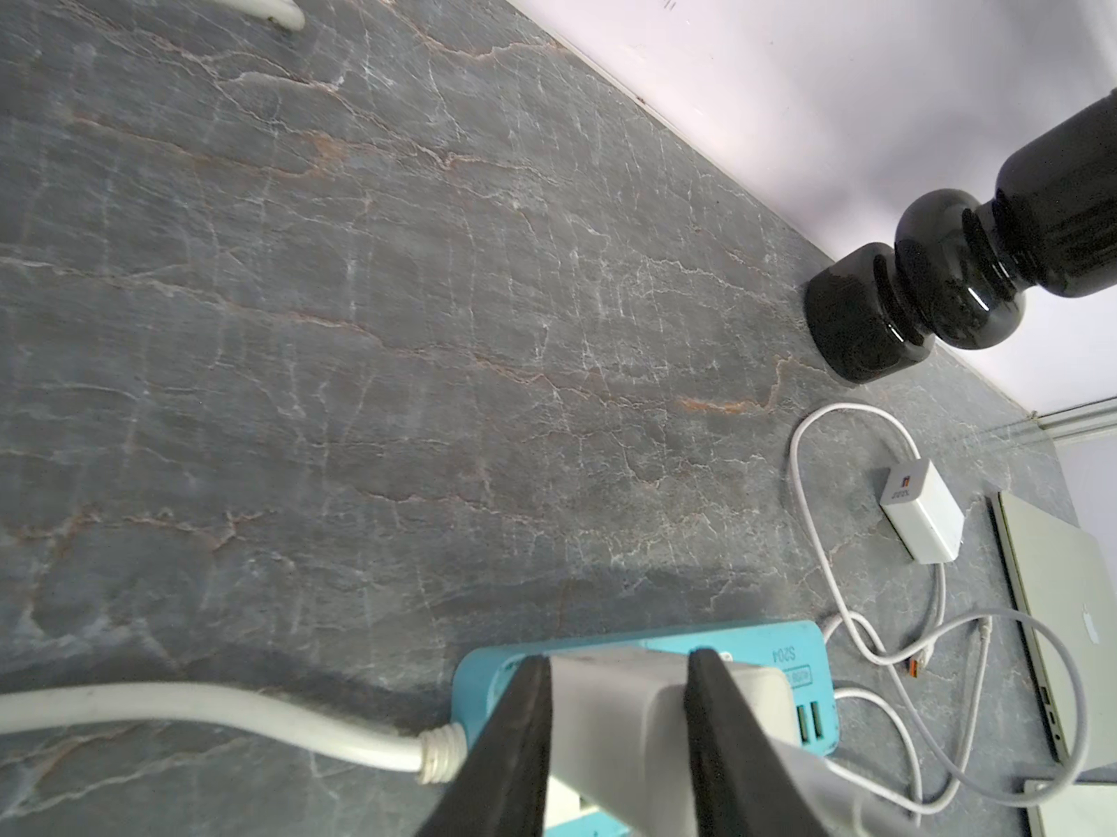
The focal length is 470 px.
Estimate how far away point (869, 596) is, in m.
0.299
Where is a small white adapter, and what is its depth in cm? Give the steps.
Location: (920, 507)
Endpoints: (896, 530), (952, 495)
Apparent size = sqrt((952 - 896)^2 + (530 - 495)^2) = 66 px
Physical size ≈ 4.9 cm
Distance = focal length * physical size / apparent size = 470 * 4.9 / 66 = 34.9 cm
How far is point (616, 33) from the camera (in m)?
0.316
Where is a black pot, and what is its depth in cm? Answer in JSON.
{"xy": [1083, 222], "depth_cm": 24.4}
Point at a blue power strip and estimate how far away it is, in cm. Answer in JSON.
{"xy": [785, 646], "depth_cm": 19.2}
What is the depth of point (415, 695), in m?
0.147
